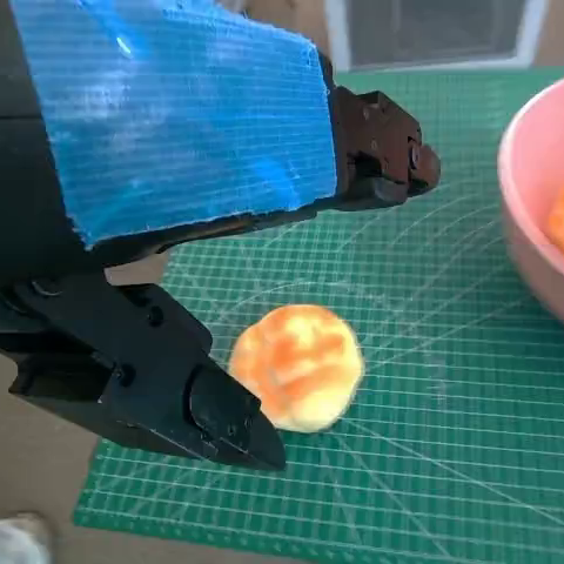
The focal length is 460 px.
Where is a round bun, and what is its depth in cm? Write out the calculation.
Location: (296, 358)
Edges: (263, 317), (341, 412)
Apparent size = sqrt((341 - 263)**2 + (412 - 317)**2) = 123 px
Physical size ~ 7.3 cm
Depth = focal length * physical size / apparent size = 460 * 7.3 / 123 = 27.3 cm
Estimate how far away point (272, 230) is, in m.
0.368
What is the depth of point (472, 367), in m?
0.288
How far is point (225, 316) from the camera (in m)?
0.329
